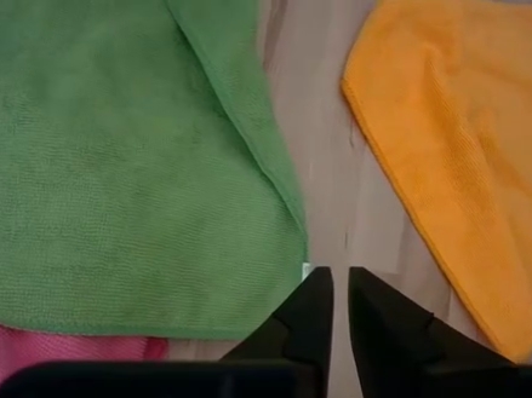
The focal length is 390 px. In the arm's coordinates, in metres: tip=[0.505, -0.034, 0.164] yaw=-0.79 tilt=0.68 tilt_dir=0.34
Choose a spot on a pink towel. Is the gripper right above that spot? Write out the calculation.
Pink towel: pixel (5, 351)
Going straight down, the gripper lands at: (252, 308)
Gap right in the image ≈ -0.121 m
Gap up in the image ≈ -0.022 m
Image right, in the arm's axes = (cos(yaw), sin(yaw)) = (cos(-0.79), sin(-0.79)) = (0.704, -0.710)
Image up, in the arm's axes = (-sin(yaw), cos(yaw)) = (0.710, 0.704)
Move = gap right × image right + gap up × image up = -0.121 × (0.704, -0.710) + (-0.022) × (0.710, 0.704) = (-0.101, 0.070) m
Goal = tip + move = (0.505, -0.034) + (-0.101, 0.070) = (0.404, 0.036) m
Distance to move = √((-0.101)² + 0.070²) = 0.123 m
Lined up (within 0.02 m)? 0.123 ≥ 0.02, so no
